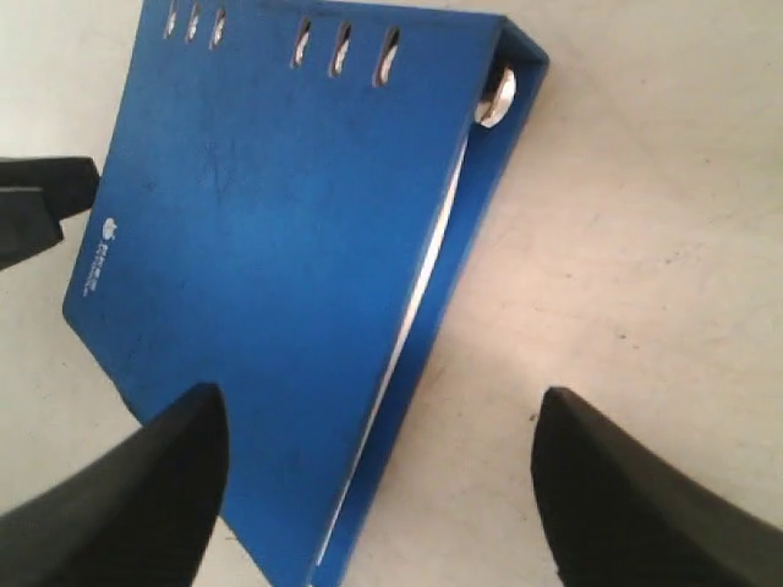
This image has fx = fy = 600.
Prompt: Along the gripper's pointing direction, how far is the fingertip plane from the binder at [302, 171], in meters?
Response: 0.067

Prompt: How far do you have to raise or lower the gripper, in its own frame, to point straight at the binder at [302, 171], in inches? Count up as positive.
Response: 1.5

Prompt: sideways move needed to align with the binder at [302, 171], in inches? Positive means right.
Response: -0.9

